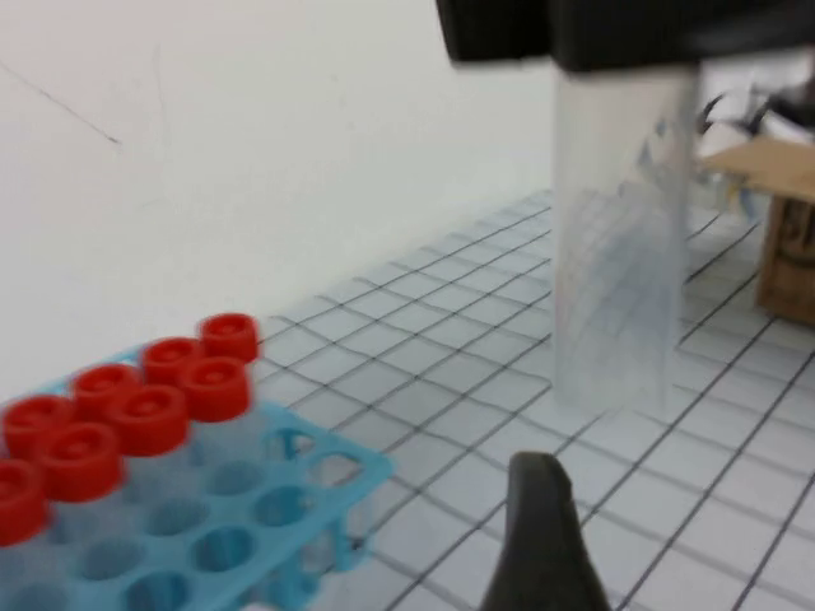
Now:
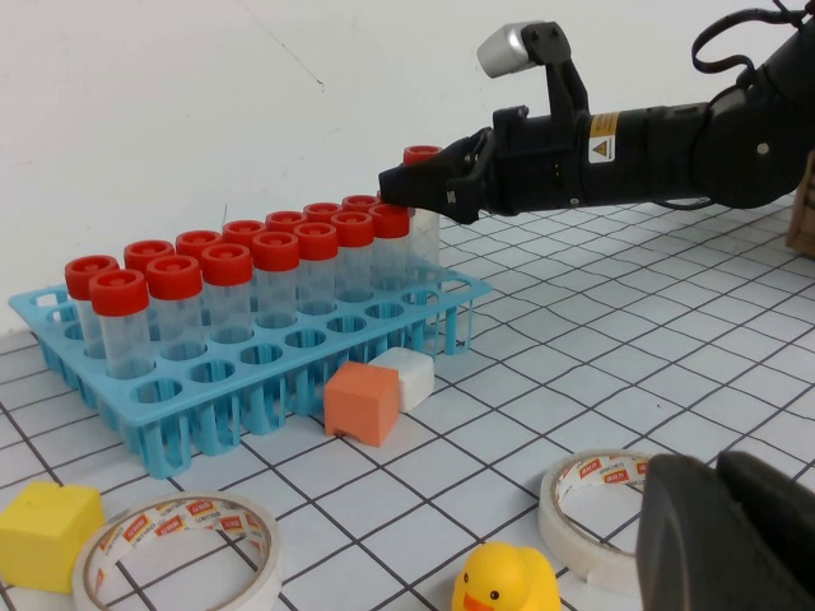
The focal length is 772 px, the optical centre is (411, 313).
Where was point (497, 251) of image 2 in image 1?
[396, 346]
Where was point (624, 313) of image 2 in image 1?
[581, 447]
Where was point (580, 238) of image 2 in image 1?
[499, 314]
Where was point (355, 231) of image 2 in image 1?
[155, 427]
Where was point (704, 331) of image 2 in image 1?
[696, 470]
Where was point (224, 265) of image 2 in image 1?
out of view
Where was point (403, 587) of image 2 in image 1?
out of view
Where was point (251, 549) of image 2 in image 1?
out of view
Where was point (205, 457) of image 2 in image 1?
out of view
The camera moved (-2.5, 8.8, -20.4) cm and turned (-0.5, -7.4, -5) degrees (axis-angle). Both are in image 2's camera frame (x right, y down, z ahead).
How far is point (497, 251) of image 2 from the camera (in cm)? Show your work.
In image 1: (396, 346)
Lens distortion: small
With the camera's turn undone = (396, 346) rotated by (0.5, 7.4, 5) degrees = (493, 342)
Shift in y = 342 - 251 = 91 px
Pixels from centre = 342 - 313 = 29 px
Depth = (focal length * move down - pixels from centre * move ahead) / shift = (772 * 8.8 - 29 * (-20.4)) / 91 = (6793.6 - (-591.6)) / 91 = 7385.2 / 91 = 81.2 cm
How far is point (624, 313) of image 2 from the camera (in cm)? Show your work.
In image 1: (581, 447)
Lens distortion: small
With the camera's turn undone = (581, 447) rotated by (0.5, 7.4, 5) degrees = (676, 464)
Shift in y = 464 - 313 = 151 px
Pixels from centre = 464 - 313 = 151 px
Depth = (focal length * move down - pixels from centre * move ahead) / shift = (772 * 8.8 - 151 * (-20.4)) / 151 = (6793.6 - (-3080.4)) / 151 = 9874 / 151 = 65.4 cm
